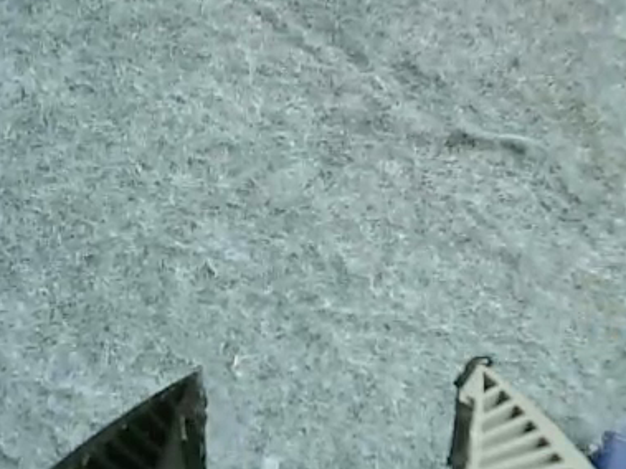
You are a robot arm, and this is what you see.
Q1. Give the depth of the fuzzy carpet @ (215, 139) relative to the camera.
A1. ~18.4 centimetres

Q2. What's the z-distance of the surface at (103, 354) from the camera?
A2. ~17.0 centimetres

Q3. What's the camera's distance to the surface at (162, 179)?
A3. ~18.0 centimetres

